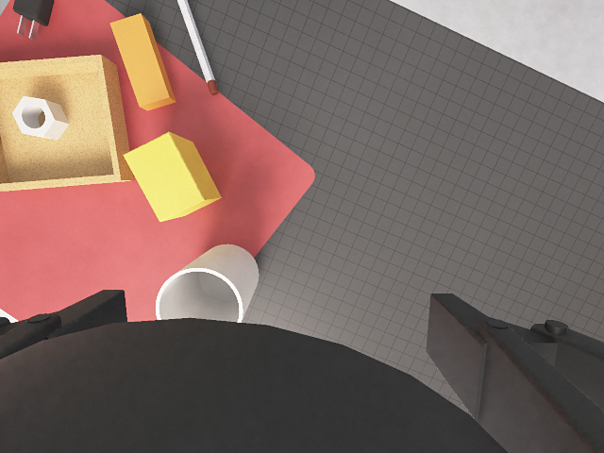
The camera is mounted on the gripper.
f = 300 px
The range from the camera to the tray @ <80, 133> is 34 centimetres.
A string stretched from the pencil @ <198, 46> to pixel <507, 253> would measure 43 centimetres.
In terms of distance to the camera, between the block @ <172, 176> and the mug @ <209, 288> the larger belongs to the mug.
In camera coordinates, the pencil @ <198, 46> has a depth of 32 centimetres.
